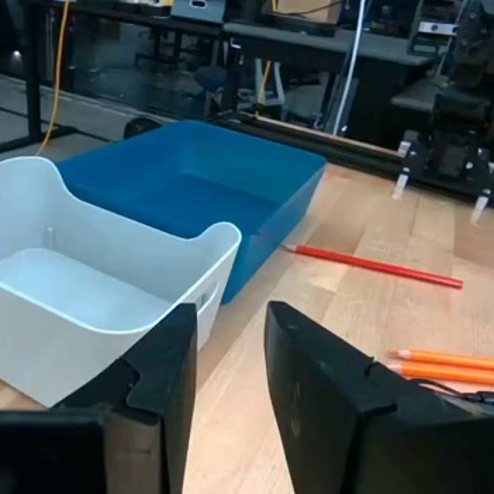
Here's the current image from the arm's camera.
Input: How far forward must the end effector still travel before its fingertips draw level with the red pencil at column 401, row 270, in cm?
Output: It's 30.6 cm.
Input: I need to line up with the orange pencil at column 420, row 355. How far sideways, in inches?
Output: Close to 6.1 in to the right.
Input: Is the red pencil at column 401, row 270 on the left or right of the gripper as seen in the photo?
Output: Hmm, right.
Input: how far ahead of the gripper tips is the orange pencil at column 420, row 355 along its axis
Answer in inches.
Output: 7.3 in forward.
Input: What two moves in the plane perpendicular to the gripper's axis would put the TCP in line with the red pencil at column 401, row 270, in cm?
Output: The gripper should go 19.1 cm to the right and 11.7 cm down.
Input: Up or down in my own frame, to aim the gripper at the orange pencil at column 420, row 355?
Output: Move the gripper down.
